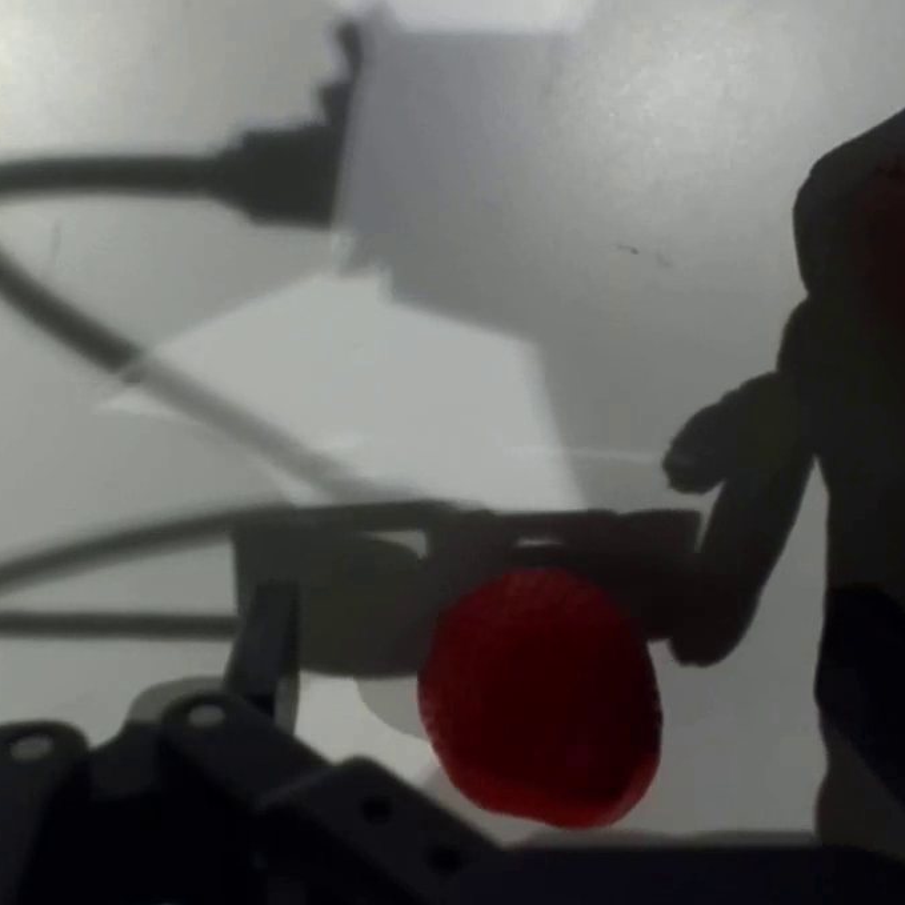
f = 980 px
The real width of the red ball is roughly 0.042 metres.
